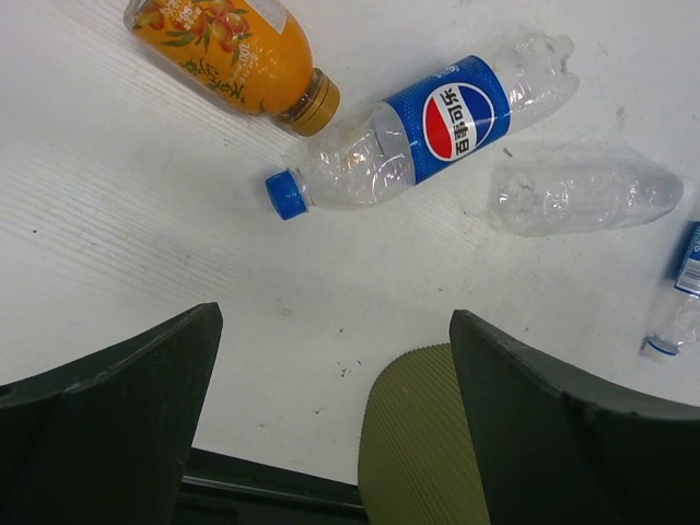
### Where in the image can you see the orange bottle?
column 234, row 55

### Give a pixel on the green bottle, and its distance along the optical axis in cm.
Can't see any green bottle.

